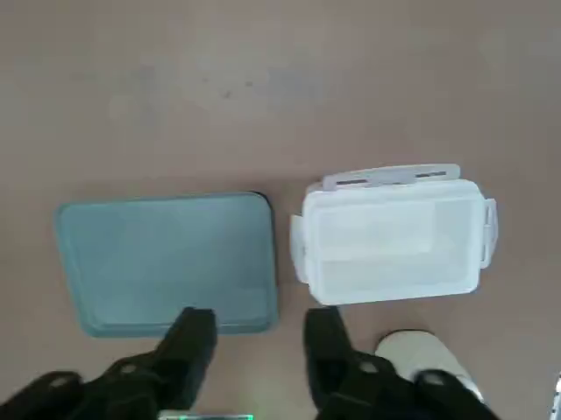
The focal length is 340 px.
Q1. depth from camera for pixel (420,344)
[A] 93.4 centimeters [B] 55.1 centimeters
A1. B

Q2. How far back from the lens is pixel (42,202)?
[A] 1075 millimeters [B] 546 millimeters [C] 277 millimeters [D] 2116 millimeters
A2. B

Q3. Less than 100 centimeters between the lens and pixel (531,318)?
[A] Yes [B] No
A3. A

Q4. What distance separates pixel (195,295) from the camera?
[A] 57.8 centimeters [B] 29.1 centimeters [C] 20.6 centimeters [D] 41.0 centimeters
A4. A

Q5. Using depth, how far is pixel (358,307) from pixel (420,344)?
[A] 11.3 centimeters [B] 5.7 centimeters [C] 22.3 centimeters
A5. A

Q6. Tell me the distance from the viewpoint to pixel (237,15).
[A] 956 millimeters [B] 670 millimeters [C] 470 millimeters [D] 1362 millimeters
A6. C

